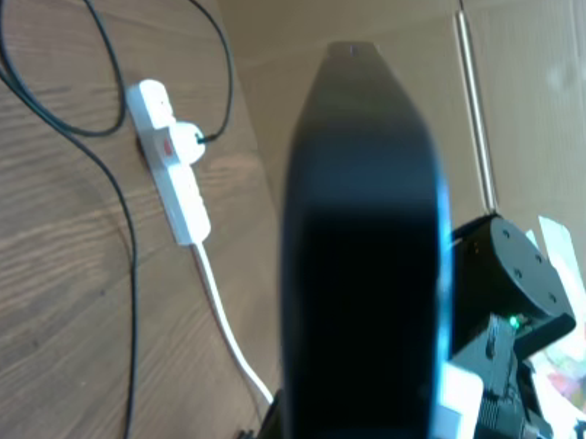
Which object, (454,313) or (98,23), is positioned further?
(98,23)

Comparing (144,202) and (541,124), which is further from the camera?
(541,124)

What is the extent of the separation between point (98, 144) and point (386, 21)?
0.588 m

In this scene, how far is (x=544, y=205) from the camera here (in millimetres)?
883

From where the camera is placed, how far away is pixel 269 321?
85.9 cm

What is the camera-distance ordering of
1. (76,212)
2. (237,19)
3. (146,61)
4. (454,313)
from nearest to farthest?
(454,313)
(76,212)
(146,61)
(237,19)

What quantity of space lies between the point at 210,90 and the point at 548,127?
2.041 feet

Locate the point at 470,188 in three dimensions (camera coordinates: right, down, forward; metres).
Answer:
(0.354, -0.063, 0.909)

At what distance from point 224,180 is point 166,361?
13.19 inches

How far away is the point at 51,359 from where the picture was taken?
16.29 inches

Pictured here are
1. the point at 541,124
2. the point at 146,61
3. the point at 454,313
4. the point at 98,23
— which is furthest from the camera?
the point at 541,124

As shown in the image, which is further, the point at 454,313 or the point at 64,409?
the point at 64,409

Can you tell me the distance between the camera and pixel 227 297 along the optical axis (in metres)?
0.727

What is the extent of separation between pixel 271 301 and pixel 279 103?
1.288 feet

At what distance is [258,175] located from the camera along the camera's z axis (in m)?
0.957

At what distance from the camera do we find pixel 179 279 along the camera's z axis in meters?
0.615

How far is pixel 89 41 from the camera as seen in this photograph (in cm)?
54.7

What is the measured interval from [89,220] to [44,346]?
0.130 metres

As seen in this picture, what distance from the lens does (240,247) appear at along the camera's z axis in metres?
0.810

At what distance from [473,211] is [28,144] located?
76.5 centimetres

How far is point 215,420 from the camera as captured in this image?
0.627 metres

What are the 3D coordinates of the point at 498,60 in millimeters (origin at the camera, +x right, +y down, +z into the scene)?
(380, -295, 837)

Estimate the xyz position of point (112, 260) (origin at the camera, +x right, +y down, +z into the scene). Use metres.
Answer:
(-0.182, 0.043, 0.508)
